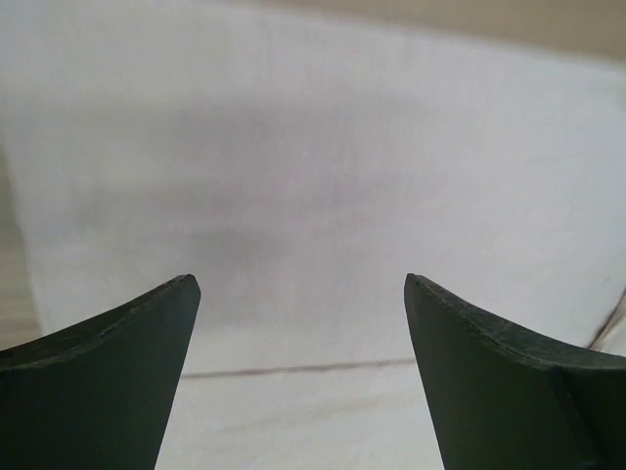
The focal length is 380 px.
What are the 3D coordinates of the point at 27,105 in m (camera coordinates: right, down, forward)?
(-0.135, -0.063, 0.178)

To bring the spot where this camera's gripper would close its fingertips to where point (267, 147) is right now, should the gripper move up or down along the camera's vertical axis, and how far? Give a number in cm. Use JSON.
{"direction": "up", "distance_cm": 6.9}

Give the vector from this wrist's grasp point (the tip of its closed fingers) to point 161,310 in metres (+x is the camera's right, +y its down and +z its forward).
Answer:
(-0.041, 0.005, -0.034)

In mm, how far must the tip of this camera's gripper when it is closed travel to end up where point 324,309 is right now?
111

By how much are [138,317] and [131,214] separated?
0.121 m

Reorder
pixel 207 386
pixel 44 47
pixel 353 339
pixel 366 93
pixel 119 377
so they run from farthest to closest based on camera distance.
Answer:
1. pixel 353 339
2. pixel 207 386
3. pixel 366 93
4. pixel 44 47
5. pixel 119 377

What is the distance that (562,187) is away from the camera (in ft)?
0.936

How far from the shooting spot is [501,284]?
0.294 metres

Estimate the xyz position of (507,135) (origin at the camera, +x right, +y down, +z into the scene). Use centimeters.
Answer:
(13.0, -7.1, 25.8)

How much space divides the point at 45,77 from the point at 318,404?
0.832ft

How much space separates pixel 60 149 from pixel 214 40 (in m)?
0.094

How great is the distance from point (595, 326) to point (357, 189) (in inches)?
10.80

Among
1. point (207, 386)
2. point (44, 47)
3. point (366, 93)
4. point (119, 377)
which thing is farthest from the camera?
point (207, 386)

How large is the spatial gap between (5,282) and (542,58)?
0.344 m

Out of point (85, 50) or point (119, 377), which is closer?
point (119, 377)

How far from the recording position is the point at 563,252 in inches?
11.97

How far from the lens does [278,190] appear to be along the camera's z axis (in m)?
0.224

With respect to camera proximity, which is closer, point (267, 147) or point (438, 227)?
point (267, 147)

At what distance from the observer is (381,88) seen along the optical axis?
22.4cm

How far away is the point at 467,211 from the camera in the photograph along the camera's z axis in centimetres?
26.6

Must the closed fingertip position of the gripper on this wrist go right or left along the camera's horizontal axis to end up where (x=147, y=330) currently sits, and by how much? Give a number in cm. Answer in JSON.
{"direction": "left", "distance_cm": 4.1}

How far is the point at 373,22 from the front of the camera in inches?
8.37

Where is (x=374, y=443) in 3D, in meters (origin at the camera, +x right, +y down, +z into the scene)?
(0.047, 0.161, 0.303)

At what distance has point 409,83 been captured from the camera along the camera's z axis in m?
0.228

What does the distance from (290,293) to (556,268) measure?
0.719 feet

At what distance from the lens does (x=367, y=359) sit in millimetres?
277

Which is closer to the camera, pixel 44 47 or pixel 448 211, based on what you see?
pixel 44 47
